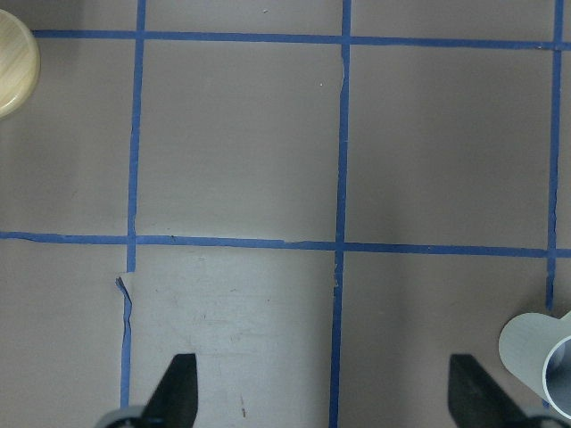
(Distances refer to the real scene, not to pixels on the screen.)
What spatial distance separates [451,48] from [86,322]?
529 millimetres

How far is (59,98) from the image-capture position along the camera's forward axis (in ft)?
1.59

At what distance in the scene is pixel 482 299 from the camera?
0.47m

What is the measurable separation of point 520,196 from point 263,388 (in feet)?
1.21

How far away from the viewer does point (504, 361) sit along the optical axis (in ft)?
1.50

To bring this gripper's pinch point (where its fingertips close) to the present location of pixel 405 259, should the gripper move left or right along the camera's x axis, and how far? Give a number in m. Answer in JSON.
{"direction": "right", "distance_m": 0.121}

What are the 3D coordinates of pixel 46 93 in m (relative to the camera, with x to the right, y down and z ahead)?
(-0.286, -0.142, 0.485)

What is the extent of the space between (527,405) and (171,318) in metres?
0.42

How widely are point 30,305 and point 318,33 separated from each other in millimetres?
462

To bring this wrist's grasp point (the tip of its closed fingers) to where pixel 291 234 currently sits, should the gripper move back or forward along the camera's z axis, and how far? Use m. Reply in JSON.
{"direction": "forward", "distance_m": 0.316}

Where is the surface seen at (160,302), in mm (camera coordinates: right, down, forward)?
(-150, 104, 478)

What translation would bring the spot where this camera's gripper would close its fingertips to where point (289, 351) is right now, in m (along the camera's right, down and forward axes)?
(-0.012, 0.101, 0.314)

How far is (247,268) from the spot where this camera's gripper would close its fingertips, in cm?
32.2

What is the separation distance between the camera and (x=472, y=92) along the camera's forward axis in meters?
0.47

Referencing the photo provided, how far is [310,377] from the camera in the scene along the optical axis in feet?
1.55

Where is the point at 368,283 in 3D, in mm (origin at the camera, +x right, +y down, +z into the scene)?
(90, 81, 474)

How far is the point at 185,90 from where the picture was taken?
48.1 centimetres

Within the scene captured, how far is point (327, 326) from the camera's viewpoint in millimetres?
474

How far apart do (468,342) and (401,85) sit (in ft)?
1.00

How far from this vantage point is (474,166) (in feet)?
1.55

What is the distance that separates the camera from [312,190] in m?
0.48

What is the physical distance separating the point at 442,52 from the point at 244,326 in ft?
1.28
